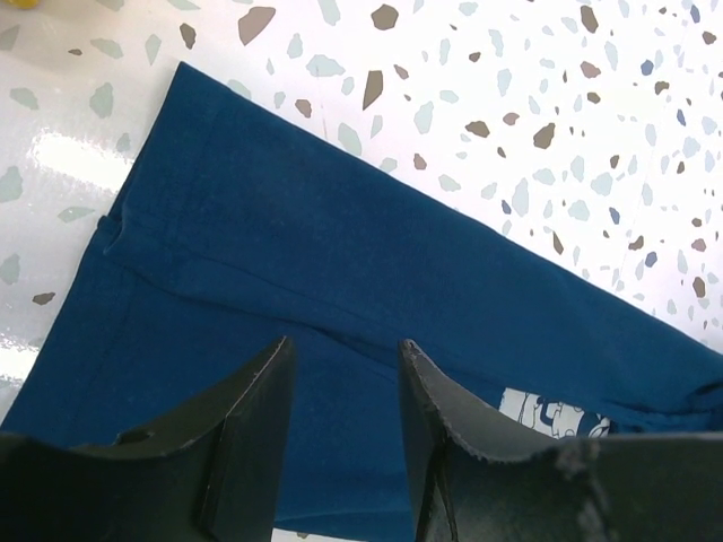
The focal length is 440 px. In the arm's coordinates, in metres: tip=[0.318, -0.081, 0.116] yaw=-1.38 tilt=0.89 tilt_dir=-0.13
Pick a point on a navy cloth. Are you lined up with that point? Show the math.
Navy cloth: pixel (246, 234)
Where the gripper would land if lowered straight down: (282, 316)
Gap right in the image ~ -0.020 m
Gap up in the image ~ 0.045 m
Image right, in the arm's axes = (cos(yaw), sin(yaw)) = (cos(-1.38), sin(-1.38)) = (0.190, -0.982)
Image up, in the arm's axes = (-sin(yaw), cos(yaw)) = (0.982, 0.190)
Move = gap right * image right + gap up * image up = -0.020 * (0.190, -0.982) + 0.045 * (0.982, 0.190) = (0.040, 0.028) m
Target = tip + move = (0.318, -0.081) + (0.040, 0.028) = (0.358, -0.053) m
Distance to move = sqrt(0.040**2 + 0.028**2) = 0.049 m
Lined up (within 0.02 m)? 0.049 >= 0.02, so no
